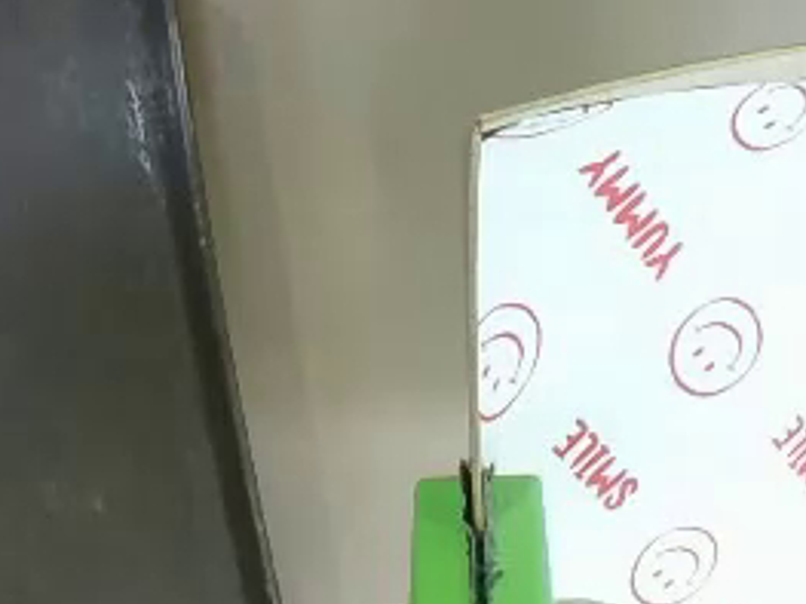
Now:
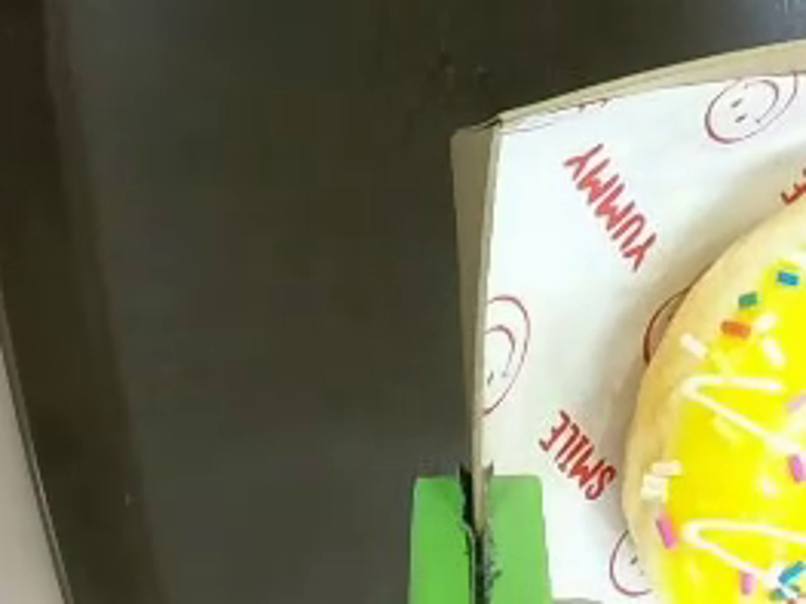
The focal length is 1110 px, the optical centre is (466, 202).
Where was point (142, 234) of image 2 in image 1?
out of view
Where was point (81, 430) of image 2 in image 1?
out of view
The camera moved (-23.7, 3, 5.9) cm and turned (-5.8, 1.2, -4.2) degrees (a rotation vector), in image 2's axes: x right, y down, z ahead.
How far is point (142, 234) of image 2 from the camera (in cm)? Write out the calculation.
In image 1: out of view, so can't triangulate
Depth: about 30.8 cm
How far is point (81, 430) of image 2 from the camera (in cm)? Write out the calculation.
In image 1: out of view, so can't triangulate
Depth: about 32.0 cm
